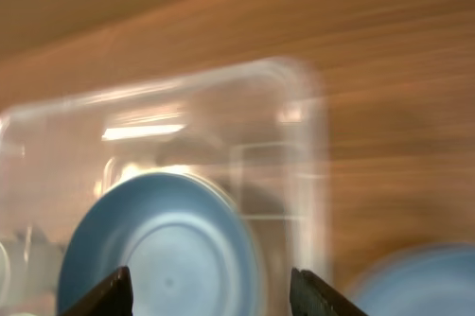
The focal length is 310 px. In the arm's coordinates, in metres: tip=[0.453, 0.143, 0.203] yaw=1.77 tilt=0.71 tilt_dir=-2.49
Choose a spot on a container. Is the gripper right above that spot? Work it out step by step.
Container: at (223, 124)
Spot straight below the gripper: (298, 249)
Gap right in the image ≈ -0.075 m
Gap up in the image ≈ 0.133 m
Image right, in the arm's axes = (cos(yaw), sin(yaw)) = (cos(1.77), sin(1.77)) = (-0.198, 0.980)
Image up, in the arm's axes = (-sin(yaw), cos(yaw)) = (-0.980, -0.198)
Move = gap right · image right + gap up · image up = -0.075 · (-0.198, 0.980) + 0.133 · (-0.980, -0.198) = (-0.115, -0.100) m
Target = tip + move = (0.453, 0.143) + (-0.115, -0.100) = (0.338, 0.043) m
Distance to move = √((-0.115)² + (-0.100)²) = 0.152 m
Lined up (within 0.02 m)? 0.152 ≥ 0.02, so no
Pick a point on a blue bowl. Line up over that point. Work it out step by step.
Blue bowl: at (162, 227)
Spot straight below the gripper: (298, 249)
Gap right in the image ≈ -0.147 m
Gap up in the image ≈ 0.019 m
Image right, in the arm's axes = (cos(yaw), sin(yaw)) = (cos(1.77), sin(1.77)) = (-0.198, 0.980)
Image up, in the arm's axes = (-sin(yaw), cos(yaw)) = (-0.980, -0.198)
Move = gap right · image right + gap up · image up = -0.147 · (-0.198, 0.980) + 0.019 · (-0.980, -0.198) = (0.010, -0.148) m
Target = tip + move = (0.453, 0.143) + (0.010, -0.148) = (0.463, -0.005) m
Distance to move = √(0.010² + (-0.148)²) = 0.148 m
Lined up to begin with (within 0.02 m)? 0.148 ≥ 0.02, so no
